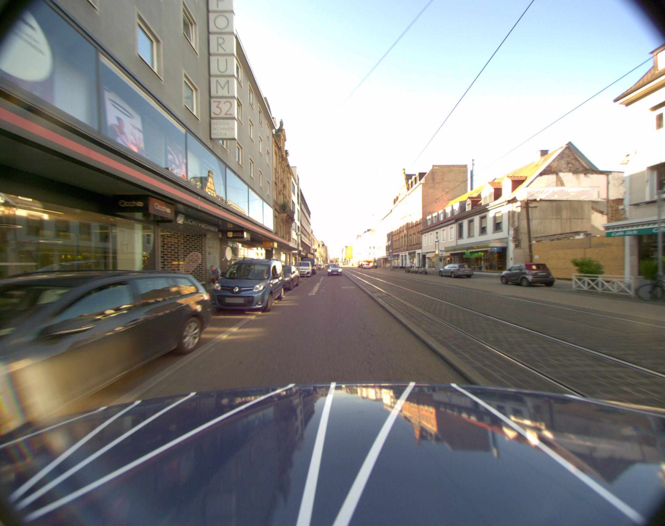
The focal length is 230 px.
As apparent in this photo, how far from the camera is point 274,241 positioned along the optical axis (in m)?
20.1

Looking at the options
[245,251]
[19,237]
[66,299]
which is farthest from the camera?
[245,251]

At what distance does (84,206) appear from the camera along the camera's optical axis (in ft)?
20.1

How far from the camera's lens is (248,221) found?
15934 mm

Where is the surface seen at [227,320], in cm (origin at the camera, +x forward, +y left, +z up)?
(705, 322, -166)

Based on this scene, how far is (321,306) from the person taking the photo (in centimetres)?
914

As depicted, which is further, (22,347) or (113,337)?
(113,337)

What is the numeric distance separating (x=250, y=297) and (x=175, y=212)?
4.31m

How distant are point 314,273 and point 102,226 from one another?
26.1 m

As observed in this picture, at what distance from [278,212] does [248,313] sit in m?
22.8

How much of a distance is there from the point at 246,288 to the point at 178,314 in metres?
3.40

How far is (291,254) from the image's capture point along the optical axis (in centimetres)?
3629

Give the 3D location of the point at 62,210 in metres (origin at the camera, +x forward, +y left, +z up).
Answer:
(5.60, 6.50, 1.32)

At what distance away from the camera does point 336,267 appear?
33.0 m

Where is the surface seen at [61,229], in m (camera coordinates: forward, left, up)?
(9.27, 10.79, 1.41)

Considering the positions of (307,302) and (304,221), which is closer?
(307,302)

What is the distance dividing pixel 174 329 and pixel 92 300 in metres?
1.26

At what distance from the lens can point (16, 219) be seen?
693 centimetres

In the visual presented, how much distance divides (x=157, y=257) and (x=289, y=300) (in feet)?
17.5

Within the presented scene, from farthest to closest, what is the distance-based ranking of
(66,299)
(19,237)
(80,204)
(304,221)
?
(304,221) > (19,237) > (80,204) > (66,299)

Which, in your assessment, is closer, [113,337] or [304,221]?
[113,337]

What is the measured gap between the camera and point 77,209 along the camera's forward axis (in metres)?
5.92

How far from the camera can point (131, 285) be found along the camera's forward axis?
3339mm
